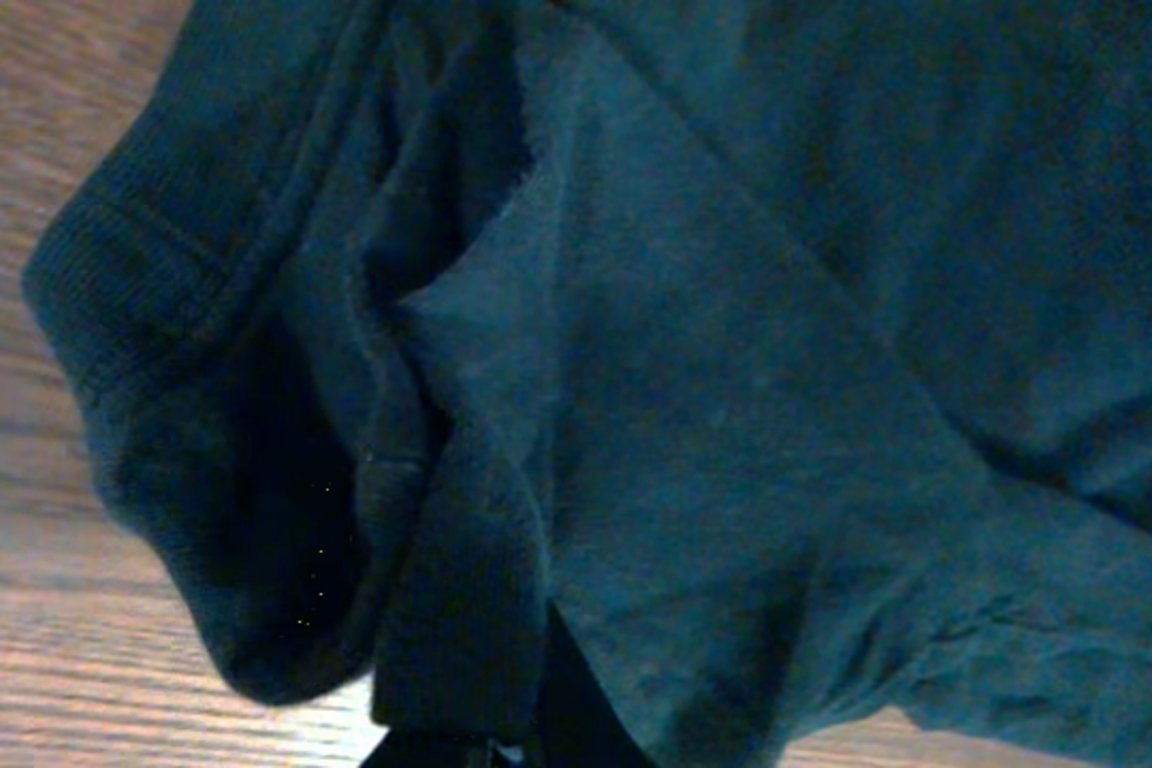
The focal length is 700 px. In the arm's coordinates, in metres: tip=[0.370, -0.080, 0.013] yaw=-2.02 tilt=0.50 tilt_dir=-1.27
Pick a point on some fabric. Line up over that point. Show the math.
Fabric: pixel (747, 321)
Where the gripper would land: (463, 575)
Error right in the picture: about 0.047 m
Error up in the picture: about 0.043 m
Picture right, in the arm's axes = (cos(yaw), sin(yaw)) = (cos(-2.02), sin(-2.02)) = (-0.434, -0.901)
Picture up, in the arm's axes = (-sin(yaw), cos(yaw)) = (0.901, -0.434)
Move = error right * picture right + error up * picture up = 0.047 * (-0.434, -0.901) + 0.043 * (0.901, -0.434) = (0.018, -0.061) m
Goal = tip + move = (0.370, -0.080) + (0.018, -0.061) = (0.388, -0.141) m
Length of the move = sqrt(0.018^2 + (-0.061)^2) = 0.064 m
Lined up before the move (within 0.02 m)? 0.064 >= 0.02, so no
